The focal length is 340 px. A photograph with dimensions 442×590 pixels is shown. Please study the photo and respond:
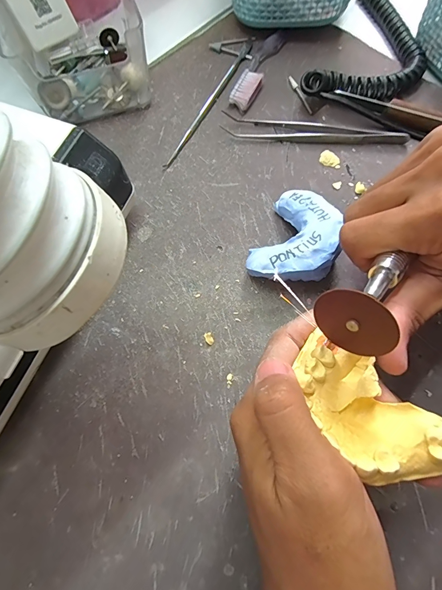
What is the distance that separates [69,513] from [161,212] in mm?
194

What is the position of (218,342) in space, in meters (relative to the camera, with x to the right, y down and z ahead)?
(-0.002, 0.030, 0.212)

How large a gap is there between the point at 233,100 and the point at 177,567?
318 millimetres

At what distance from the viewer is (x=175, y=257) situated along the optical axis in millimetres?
234

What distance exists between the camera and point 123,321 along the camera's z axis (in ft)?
0.715

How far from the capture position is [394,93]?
277 mm

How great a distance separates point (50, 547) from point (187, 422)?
0.092 metres

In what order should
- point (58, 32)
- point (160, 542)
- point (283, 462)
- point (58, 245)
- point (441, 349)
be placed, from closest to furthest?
point (58, 245)
point (283, 462)
point (160, 542)
point (441, 349)
point (58, 32)

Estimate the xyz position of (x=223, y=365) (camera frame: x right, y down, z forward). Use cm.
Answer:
(0.2, 4.4, 20.8)

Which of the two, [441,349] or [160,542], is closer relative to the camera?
[160,542]

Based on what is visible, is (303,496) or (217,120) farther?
(217,120)

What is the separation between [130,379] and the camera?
20.5cm

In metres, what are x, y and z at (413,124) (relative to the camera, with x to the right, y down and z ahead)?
(0.152, -0.135, 0.266)

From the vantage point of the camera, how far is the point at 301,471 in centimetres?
11.3

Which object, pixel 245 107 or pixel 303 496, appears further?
pixel 245 107

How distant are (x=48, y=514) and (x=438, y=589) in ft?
0.668

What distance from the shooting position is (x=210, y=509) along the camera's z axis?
0.593 feet

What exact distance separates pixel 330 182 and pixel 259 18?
166mm

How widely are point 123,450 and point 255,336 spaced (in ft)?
0.334

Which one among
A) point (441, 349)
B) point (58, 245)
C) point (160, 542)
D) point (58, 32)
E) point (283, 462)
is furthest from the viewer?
point (58, 32)

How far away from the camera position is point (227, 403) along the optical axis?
200mm

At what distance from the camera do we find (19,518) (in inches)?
7.06

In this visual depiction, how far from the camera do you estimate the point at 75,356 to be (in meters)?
0.210
